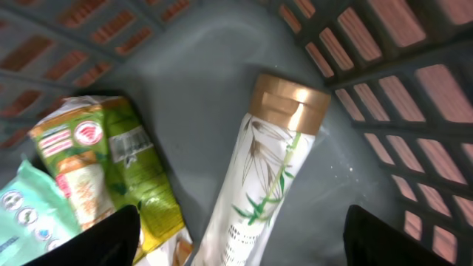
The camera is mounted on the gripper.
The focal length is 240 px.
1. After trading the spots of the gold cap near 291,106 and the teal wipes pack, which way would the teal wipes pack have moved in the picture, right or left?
right
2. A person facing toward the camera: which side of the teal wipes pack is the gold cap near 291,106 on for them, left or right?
left
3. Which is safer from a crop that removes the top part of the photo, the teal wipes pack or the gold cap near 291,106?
the teal wipes pack
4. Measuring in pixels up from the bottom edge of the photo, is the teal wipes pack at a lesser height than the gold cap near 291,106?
yes
